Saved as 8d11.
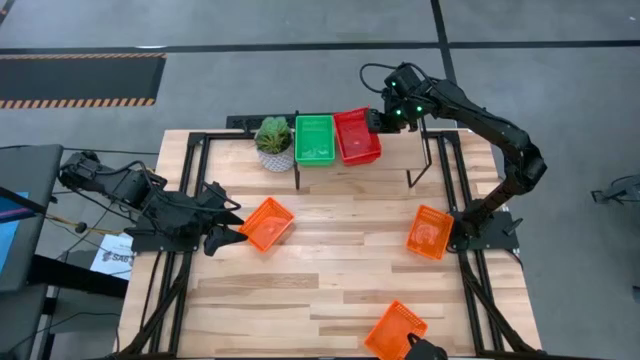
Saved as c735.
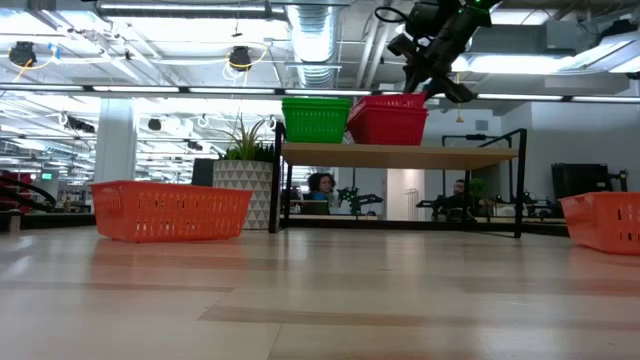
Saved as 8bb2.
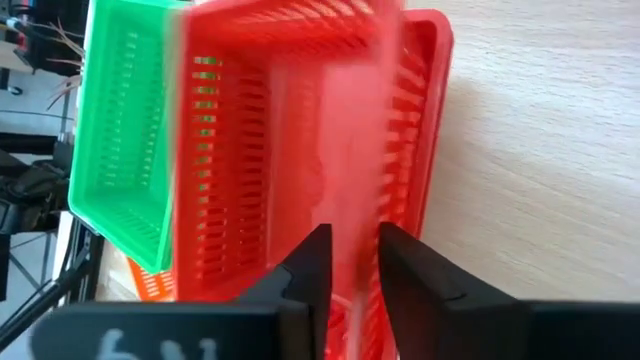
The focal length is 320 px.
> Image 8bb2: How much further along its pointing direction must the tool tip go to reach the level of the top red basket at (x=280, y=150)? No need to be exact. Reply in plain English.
The approach depth from the fingertips to the top red basket at (x=280, y=150) is about 0.12 metres.
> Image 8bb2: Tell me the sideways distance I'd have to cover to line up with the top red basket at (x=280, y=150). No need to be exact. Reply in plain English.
To line the gripper up with the top red basket at (x=280, y=150), it needs to move 0.04 metres to the left.
